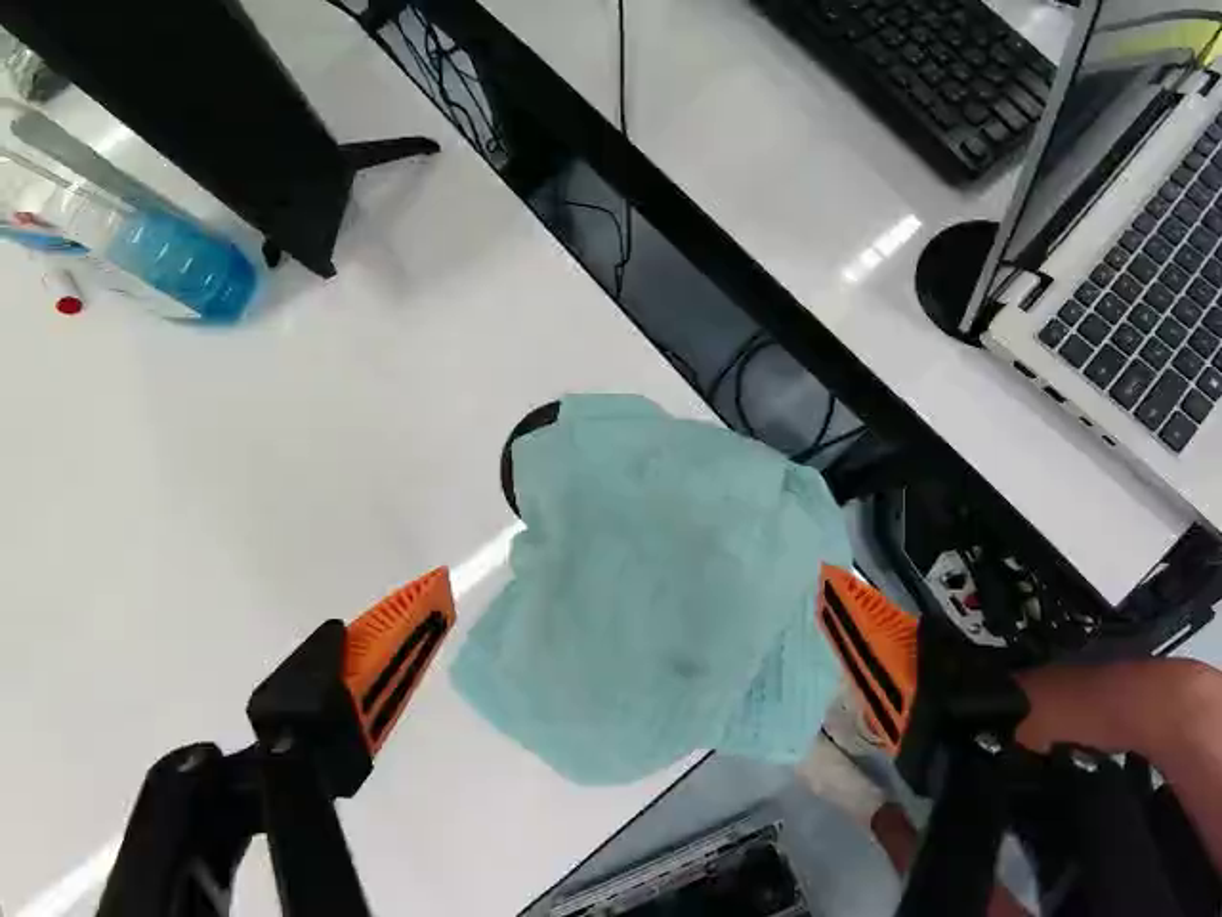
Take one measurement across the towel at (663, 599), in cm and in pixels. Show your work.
Actual size: about 20.8 cm
Endpoints: (617, 783), (708, 422)
Apparent size = sqrt((708 - 617)^2 + (783 - 422)^2) = 372 px
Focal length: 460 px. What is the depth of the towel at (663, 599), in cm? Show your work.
Distance = focal length * actual size / apparent size = 460 * 20.8 / 372 = 25.7 cm
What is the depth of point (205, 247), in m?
0.294
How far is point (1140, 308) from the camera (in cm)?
26.4
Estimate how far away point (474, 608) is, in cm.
28.9
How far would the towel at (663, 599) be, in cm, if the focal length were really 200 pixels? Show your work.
Distance = focal length * actual size / apparent size = 200 * 20.8 / 372 = 11.2 cm
